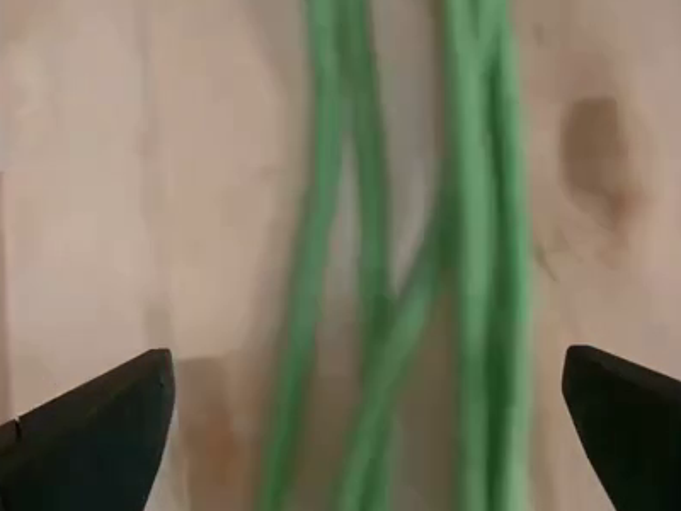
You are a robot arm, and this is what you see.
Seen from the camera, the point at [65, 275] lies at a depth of 13.8 cm.
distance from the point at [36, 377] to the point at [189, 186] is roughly 6.2 cm
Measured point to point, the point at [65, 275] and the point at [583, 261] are 12.8 cm apart.
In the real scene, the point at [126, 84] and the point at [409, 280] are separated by 9.2 cm, point to point.
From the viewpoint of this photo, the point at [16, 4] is 15.4 cm away.
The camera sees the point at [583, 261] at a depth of 13.3 cm.
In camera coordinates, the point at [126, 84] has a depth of 14.8 cm.
